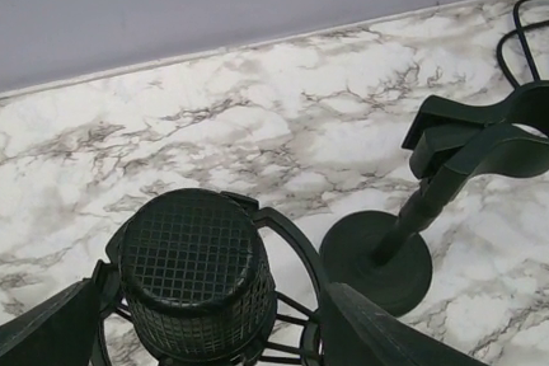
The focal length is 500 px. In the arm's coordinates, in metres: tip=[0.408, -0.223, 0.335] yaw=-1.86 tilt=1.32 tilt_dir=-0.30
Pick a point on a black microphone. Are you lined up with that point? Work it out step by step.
Black microphone: at (201, 285)
Spot straight below the gripper: (212, 296)
Offset right in the picture ~ -0.002 m
Offset up in the picture ~ -0.006 m, after correcting for the viewing angle (in raw pixels, the point is above the landing spot)
Picture right, in the arm's axes = (cos(yaw), sin(yaw)) = (cos(-1.86), sin(-1.86)) = (-0.285, -0.958)
Picture up, in the arm's axes = (-sin(yaw), cos(yaw)) = (0.958, -0.285)
Move = offset right * picture right + offset up * picture up = -0.002 * (-0.285, -0.958) + (-0.006) * (0.958, -0.285) = (-0.005, 0.004) m
Target = tip + move = (0.408, -0.223) + (-0.005, 0.004) = (0.403, -0.219) m
Distance to move = sqrt((-0.005)**2 + 0.004**2) = 0.006 m
Lined up (within 0.02 m)? 0.006 < 0.02, so yes
